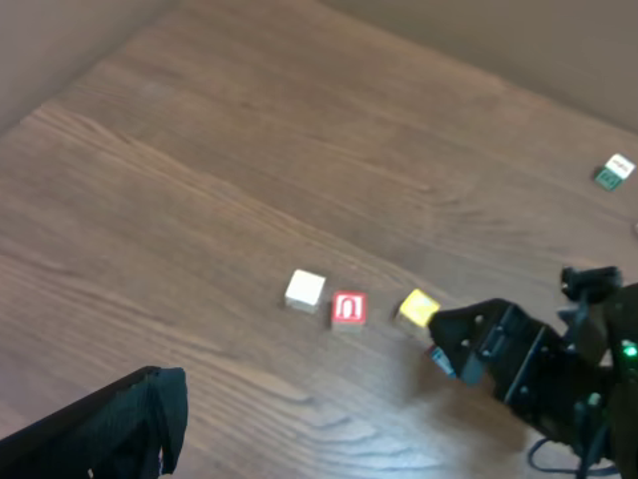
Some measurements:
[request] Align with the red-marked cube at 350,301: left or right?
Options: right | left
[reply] left
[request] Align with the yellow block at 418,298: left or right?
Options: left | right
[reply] right
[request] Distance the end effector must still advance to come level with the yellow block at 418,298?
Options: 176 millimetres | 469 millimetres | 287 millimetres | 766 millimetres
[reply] 287 millimetres
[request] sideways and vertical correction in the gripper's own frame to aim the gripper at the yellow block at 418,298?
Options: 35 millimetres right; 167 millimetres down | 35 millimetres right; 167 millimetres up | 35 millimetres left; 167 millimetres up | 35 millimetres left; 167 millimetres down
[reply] 35 millimetres right; 167 millimetres down
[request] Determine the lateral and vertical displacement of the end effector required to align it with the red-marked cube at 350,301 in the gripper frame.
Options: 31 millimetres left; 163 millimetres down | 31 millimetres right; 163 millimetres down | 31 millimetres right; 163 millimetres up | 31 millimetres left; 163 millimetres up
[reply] 31 millimetres left; 163 millimetres down
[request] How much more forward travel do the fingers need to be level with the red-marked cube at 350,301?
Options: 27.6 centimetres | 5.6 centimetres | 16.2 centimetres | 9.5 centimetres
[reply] 27.6 centimetres
